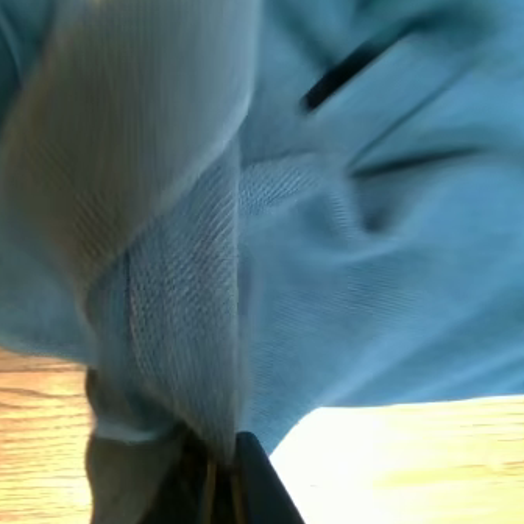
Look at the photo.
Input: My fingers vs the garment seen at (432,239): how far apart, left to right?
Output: 3.3 inches to the right.
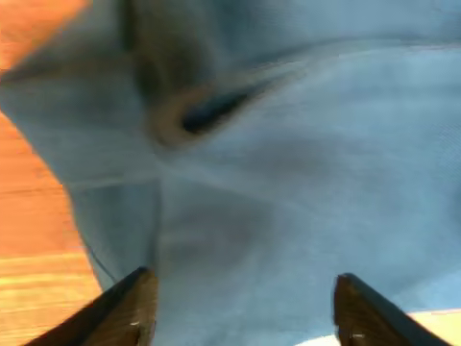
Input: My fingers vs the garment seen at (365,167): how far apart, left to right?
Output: 2.6 inches to the right.
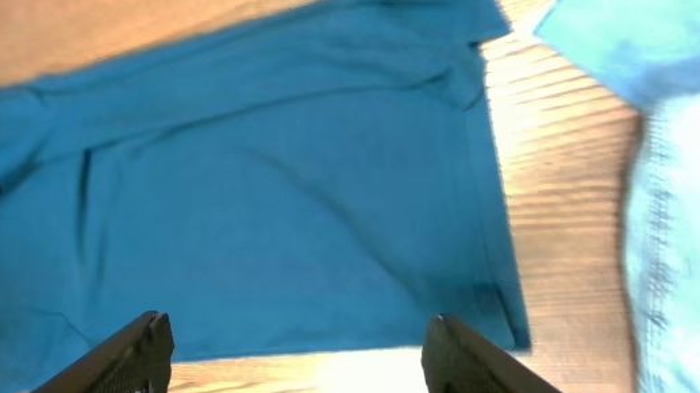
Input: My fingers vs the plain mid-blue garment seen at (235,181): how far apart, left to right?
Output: 2.5 inches to the left.
